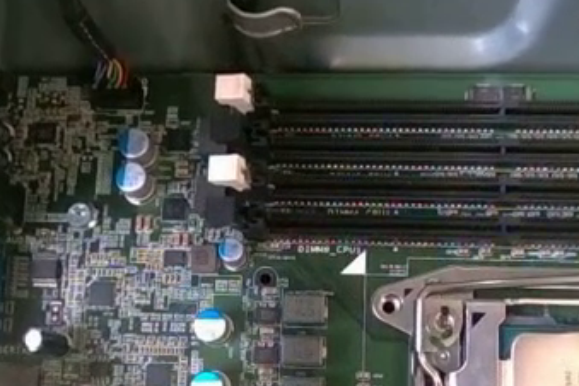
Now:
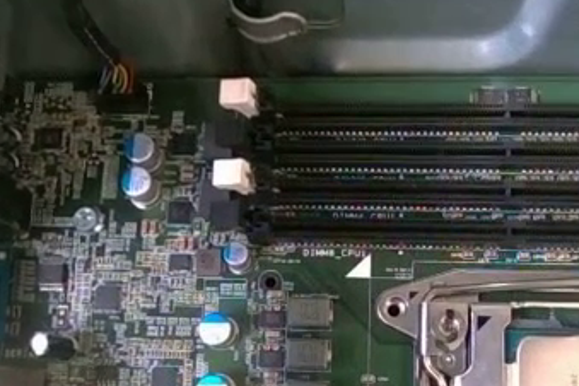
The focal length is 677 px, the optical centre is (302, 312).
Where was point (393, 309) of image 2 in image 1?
[388, 306]
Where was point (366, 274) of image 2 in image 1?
[361, 270]
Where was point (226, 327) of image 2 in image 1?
[221, 323]
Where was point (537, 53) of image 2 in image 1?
[532, 51]
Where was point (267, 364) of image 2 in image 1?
[262, 361]
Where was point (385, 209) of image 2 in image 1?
[380, 205]
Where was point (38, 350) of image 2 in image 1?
[31, 347]
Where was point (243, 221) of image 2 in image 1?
[238, 217]
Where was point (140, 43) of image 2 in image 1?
[135, 38]
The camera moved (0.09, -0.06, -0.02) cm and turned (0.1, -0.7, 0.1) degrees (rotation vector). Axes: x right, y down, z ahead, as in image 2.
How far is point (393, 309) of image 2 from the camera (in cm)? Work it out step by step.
In image 1: (388, 306)
Lens distortion: small
Corrected for the turn = (388, 306) rotated by (-0.1, 0.7, -0.1) degrees = (396, 307)
Disparity in x = 396 - 393 = 3 px, too small to triangulate
Depth by eye ≈ 17.0 cm
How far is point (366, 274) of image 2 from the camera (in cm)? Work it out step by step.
In image 1: (361, 270)
Lens distortion: small
Corrected for the turn = (361, 270) rotated by (-0.1, 0.7, -0.1) degrees = (369, 271)
Disparity in x = 369 - 366 = 3 px, too small to triangulate
Depth by eye ≈ 17.2 cm
